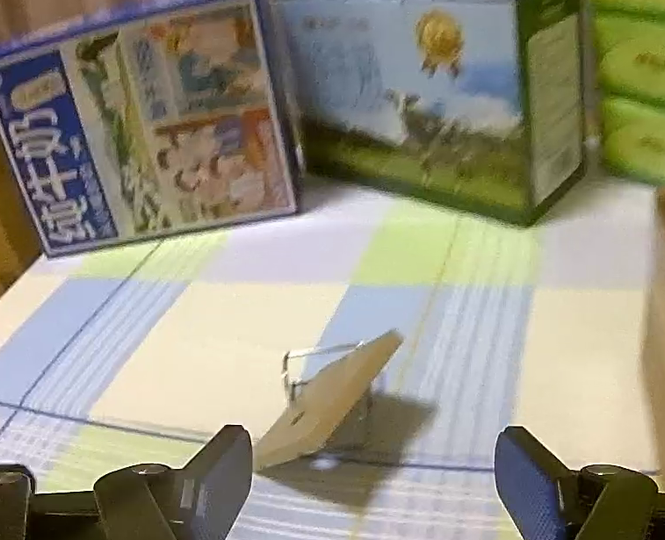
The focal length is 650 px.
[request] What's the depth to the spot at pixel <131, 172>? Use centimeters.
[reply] 59.9 cm
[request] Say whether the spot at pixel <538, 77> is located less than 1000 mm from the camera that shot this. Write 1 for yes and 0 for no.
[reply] 1
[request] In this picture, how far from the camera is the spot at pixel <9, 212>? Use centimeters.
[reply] 116.6 cm
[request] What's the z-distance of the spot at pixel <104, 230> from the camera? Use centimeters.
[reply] 63.0 cm
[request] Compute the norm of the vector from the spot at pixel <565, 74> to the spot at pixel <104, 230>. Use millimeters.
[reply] 457 mm
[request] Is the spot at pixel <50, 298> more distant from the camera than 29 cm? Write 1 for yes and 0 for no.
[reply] 1
